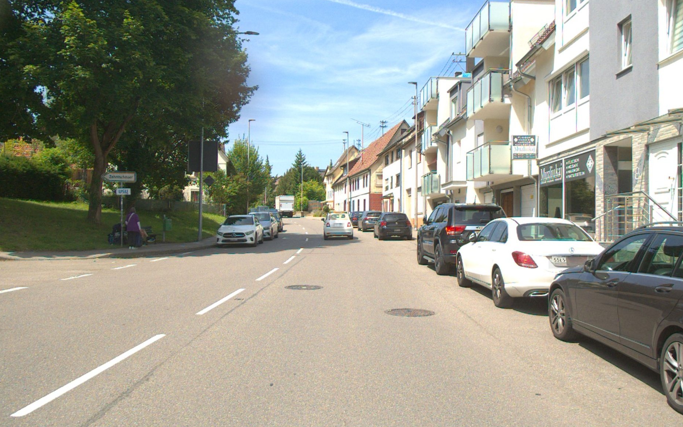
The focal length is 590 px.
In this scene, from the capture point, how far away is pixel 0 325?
26.6ft

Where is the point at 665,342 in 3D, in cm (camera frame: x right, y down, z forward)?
(275, 105, 503)

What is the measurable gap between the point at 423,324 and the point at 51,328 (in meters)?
5.00

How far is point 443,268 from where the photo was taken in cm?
1492

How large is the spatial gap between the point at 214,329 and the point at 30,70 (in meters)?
15.8

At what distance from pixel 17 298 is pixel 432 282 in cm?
853

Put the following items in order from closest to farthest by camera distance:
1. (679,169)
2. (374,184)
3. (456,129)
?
(679,169) → (456,129) → (374,184)

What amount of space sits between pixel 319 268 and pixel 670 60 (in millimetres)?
9952

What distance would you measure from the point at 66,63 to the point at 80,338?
16589 millimetres

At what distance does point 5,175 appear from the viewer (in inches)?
1322

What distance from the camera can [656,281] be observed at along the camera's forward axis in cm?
521

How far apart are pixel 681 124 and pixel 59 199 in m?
36.5

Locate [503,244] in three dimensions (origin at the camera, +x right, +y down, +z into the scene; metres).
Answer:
(2.77, 0.51, 10.11)

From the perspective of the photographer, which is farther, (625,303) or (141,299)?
(141,299)

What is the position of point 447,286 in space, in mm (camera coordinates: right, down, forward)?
(2298, 1509, 12834)

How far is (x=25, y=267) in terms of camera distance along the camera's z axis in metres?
16.9

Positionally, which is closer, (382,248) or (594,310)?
(594,310)

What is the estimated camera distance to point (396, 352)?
663 centimetres

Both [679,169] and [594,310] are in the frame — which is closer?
[594,310]

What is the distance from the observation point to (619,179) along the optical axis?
50.7ft

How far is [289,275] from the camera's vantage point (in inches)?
588

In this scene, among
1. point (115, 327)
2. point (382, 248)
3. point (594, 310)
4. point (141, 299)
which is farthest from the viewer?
point (382, 248)

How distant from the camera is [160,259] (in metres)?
20.9
